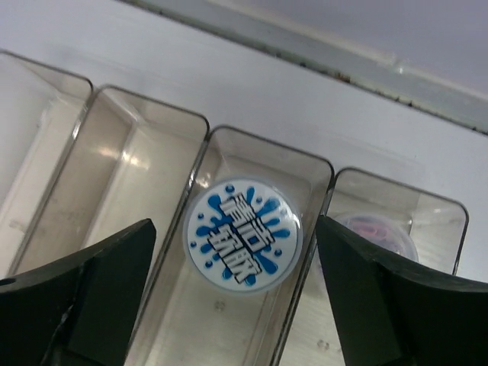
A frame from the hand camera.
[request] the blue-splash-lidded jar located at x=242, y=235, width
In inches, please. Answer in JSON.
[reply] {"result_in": 2.5}
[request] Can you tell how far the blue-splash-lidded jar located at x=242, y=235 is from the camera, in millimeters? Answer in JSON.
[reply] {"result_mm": 160}
